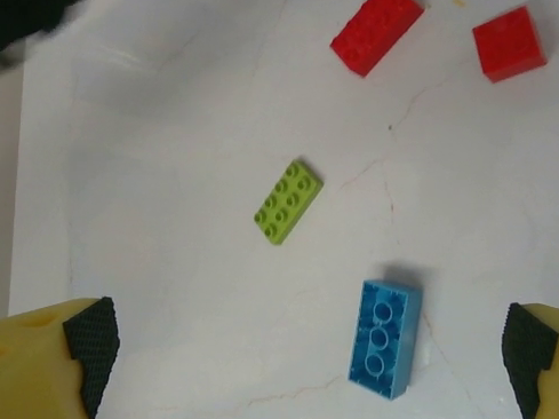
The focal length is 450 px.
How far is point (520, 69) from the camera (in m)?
0.26
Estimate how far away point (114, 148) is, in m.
0.55
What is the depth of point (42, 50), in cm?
73.8
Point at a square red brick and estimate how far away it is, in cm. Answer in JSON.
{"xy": [508, 40], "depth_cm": 25.4}
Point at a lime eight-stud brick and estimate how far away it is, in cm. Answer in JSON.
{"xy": [297, 189], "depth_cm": 34.2}
